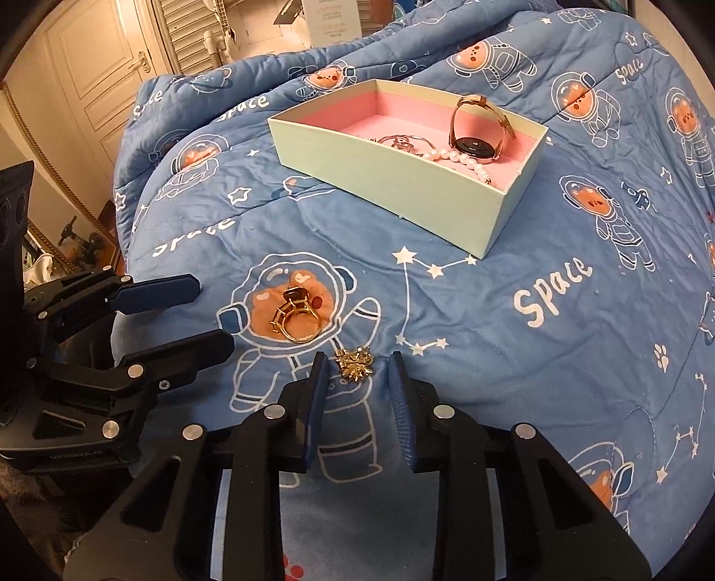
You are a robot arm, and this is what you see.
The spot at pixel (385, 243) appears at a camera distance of 16.2 centimetres.
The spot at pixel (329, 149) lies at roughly 17.5 centimetres from the camera.
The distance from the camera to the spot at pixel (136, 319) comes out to 14.1 centimetres.
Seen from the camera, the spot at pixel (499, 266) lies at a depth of 14.5 centimetres.
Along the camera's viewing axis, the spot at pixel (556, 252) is 14.4 centimetres out.
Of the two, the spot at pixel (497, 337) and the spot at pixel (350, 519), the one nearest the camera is the spot at pixel (350, 519).
